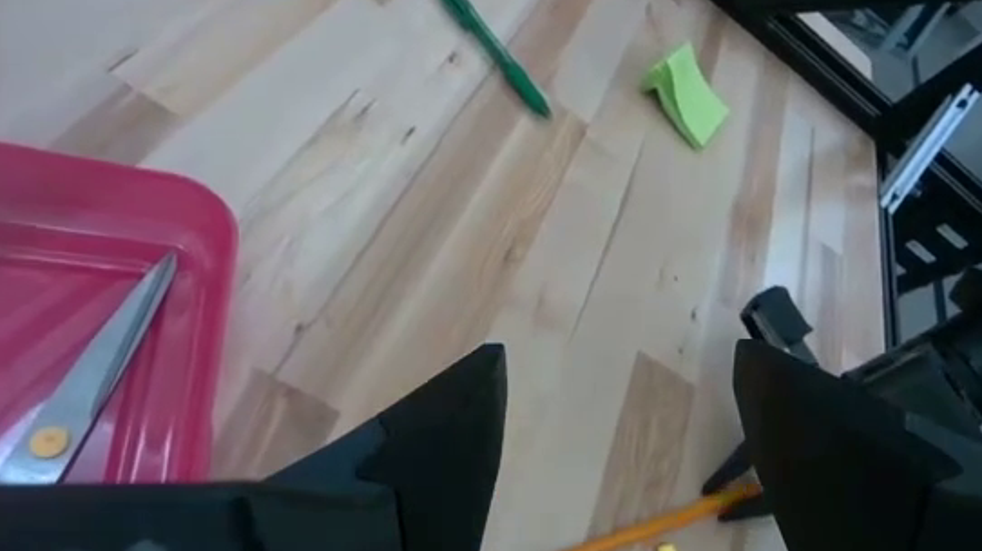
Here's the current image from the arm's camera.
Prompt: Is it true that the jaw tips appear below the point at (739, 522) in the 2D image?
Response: no

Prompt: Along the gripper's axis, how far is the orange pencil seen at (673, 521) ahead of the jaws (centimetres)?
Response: 15.3

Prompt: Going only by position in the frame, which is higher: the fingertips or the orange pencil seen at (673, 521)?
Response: the fingertips

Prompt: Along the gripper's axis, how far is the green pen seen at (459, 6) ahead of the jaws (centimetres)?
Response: 34.7

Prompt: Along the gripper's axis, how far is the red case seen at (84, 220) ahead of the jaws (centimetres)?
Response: 12.3

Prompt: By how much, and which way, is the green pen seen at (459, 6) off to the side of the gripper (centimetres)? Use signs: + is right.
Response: -8.4

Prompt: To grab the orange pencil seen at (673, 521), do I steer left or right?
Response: right

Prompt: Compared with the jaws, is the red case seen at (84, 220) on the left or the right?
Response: left

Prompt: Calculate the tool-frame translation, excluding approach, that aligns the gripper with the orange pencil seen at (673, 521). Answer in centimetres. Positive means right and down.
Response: 4.8, 18.2

